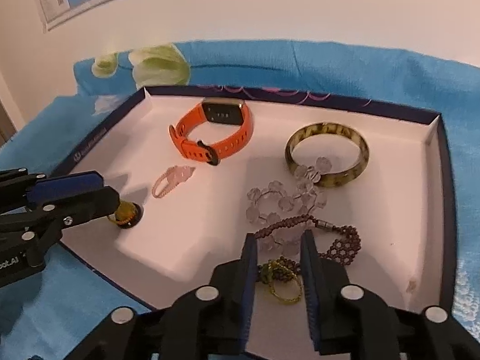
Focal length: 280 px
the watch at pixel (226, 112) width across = 66 mm.
